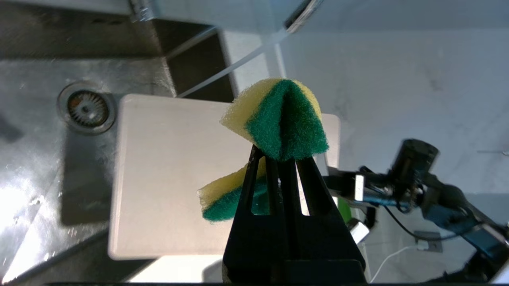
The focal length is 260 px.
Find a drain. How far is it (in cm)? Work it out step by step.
Pixel: (85, 103)
Edge pixels: (86, 82), (86, 133)
Apparent size = 133 - 82 = 51 px
Real size ≈ 11.7 cm
Distance from the camera = focal length × real size / apparent size = 260 × 11.7 / 51 = 59.6 cm
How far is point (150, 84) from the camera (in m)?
0.705
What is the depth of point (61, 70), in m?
0.536
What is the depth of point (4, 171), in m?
0.453
